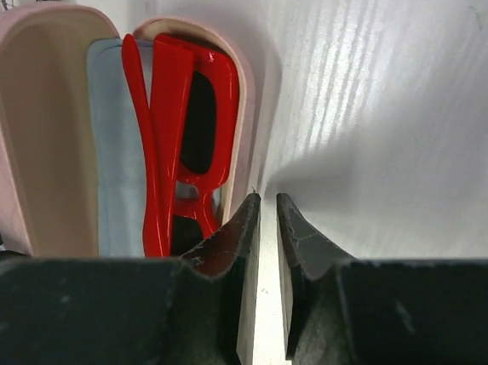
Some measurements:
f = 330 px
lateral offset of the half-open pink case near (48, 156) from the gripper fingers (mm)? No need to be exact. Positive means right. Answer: -81
